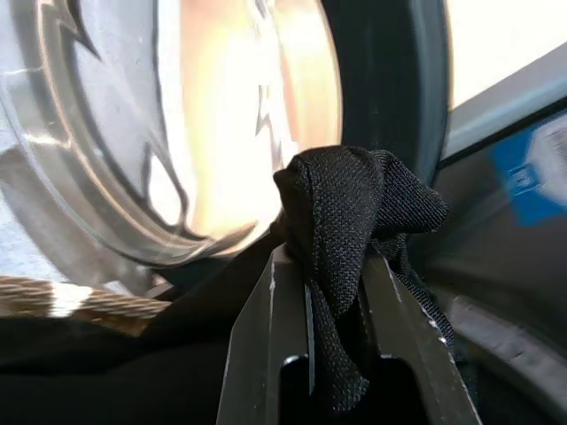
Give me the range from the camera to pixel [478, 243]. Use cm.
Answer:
Its depth is about 24.1 cm.
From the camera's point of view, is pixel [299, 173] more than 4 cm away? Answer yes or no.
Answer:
yes
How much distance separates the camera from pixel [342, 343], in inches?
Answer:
It's 3.2 in away.
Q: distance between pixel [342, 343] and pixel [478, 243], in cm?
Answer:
Somewhere around 20.2 cm.
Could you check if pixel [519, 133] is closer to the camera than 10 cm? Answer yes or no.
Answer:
no
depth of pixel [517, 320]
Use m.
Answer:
Around 0.216 m.
